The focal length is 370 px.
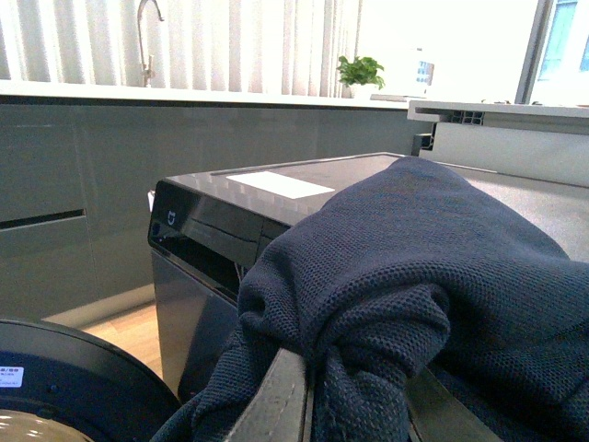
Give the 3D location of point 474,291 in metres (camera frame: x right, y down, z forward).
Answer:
(0.035, 0.013, 0.072)

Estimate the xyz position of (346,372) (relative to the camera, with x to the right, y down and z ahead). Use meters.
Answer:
(0.010, 0.027, 0.068)

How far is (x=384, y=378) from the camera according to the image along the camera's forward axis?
0.065 metres

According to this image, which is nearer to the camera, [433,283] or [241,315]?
[433,283]

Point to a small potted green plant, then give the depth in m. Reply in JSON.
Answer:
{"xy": [361, 69], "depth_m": 2.322}

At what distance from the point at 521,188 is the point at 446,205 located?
1.782ft

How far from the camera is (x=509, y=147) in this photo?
2.170 ft

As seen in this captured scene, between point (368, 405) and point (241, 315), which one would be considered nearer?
point (368, 405)

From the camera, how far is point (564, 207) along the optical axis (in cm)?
44.8

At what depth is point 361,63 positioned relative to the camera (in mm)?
2316

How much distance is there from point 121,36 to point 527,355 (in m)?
1.967

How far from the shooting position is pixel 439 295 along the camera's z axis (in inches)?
2.79

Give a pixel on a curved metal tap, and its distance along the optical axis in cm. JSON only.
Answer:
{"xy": [147, 72], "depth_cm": 170.6}

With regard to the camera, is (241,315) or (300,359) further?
(241,315)

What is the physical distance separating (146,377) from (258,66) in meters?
2.079

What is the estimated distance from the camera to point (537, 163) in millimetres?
635

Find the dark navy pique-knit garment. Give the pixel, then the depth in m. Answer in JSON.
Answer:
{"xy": [441, 268], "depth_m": 0.072}

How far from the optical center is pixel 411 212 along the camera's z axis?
0.100 meters

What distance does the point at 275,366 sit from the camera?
0.235 feet

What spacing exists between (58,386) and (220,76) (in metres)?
1.910
